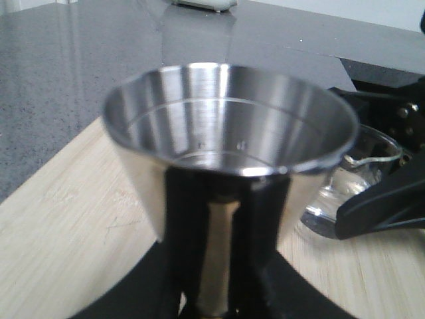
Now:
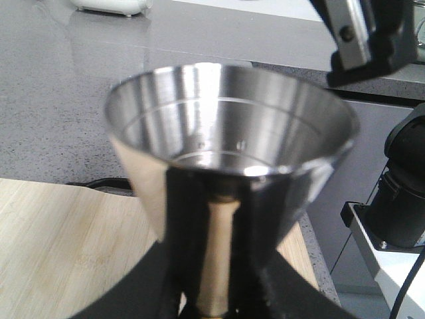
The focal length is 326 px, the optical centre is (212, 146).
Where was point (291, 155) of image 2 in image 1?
moved
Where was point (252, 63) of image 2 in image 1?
[341, 59]
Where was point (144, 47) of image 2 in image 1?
[234, 38]
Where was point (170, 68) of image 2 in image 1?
moved
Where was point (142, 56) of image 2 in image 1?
[233, 45]
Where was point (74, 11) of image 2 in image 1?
[169, 5]
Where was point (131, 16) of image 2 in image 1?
[220, 11]
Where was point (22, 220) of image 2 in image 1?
hidden
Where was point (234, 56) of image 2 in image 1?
[322, 52]
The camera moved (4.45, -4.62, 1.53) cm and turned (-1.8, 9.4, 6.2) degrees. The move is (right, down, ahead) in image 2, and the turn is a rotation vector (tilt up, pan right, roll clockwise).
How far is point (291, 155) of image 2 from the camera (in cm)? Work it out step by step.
In image 1: it moved, so can't triangulate
Depth ≈ 11.1 cm
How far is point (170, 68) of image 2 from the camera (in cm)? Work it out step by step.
In image 1: it moved, so can't triangulate
Depth ≈ 10.8 cm
